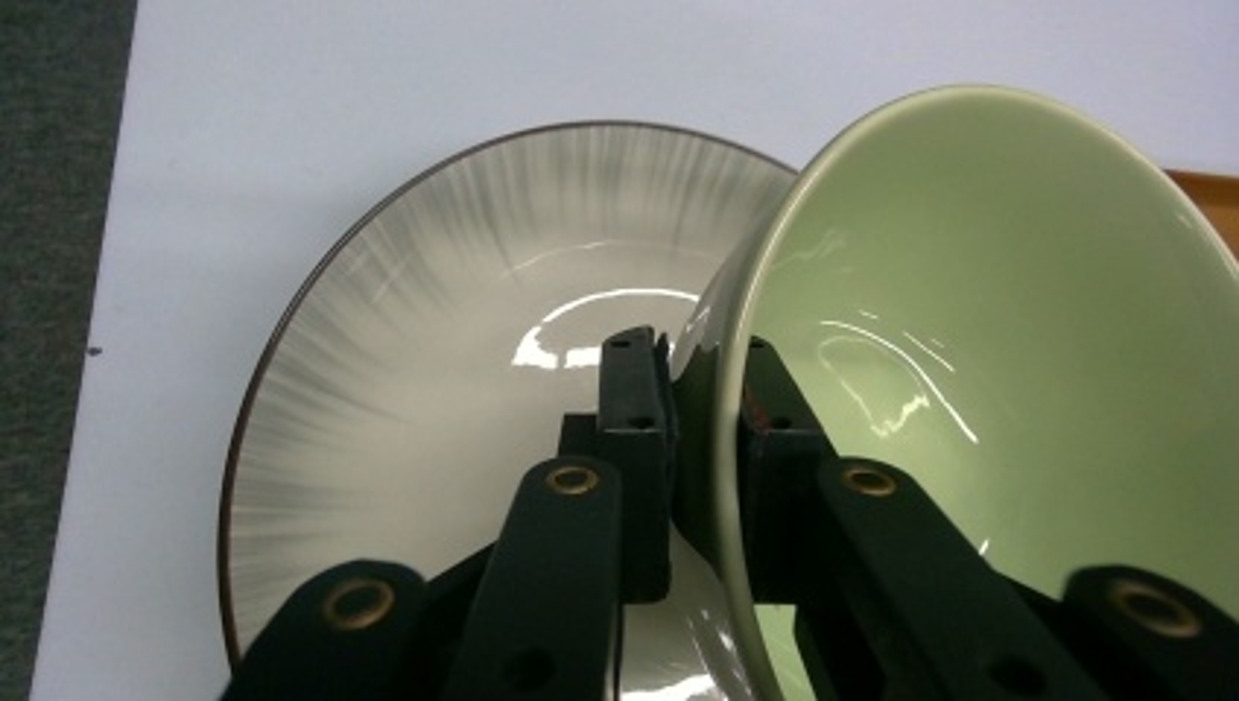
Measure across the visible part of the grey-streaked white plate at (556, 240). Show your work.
Actual size ≈ 13.6 cm
Opposite edges: (223, 605), (652, 126)
Size in pixels = √((652 − 223)² + (605 − 126)²) = 643 px
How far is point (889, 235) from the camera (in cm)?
13.6
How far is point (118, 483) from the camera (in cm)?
13.2
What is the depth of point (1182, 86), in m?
0.305
